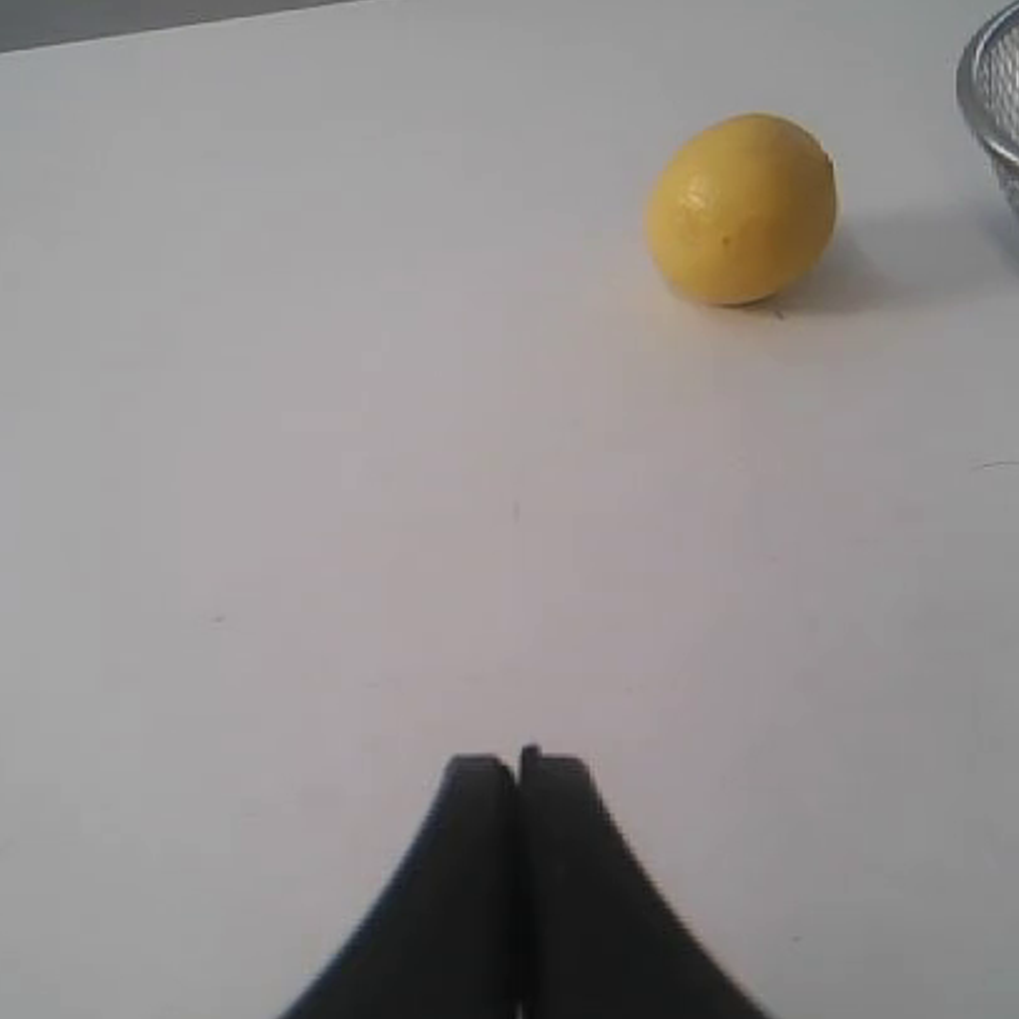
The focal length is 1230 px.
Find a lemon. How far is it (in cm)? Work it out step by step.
Pixel: (741, 209)
Opposite edges: (646, 210), (837, 210)
Apparent size = 837 - 646 = 191 px
Actual size ≈ 5.9 cm
Distance = focal length * actual size / apparent size = 1230 * 5.9 / 191 = 38.0 cm
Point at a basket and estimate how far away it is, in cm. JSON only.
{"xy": [1005, 146], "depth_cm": 36.4}
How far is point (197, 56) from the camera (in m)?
0.628
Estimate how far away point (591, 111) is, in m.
0.534
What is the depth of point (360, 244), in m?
0.468
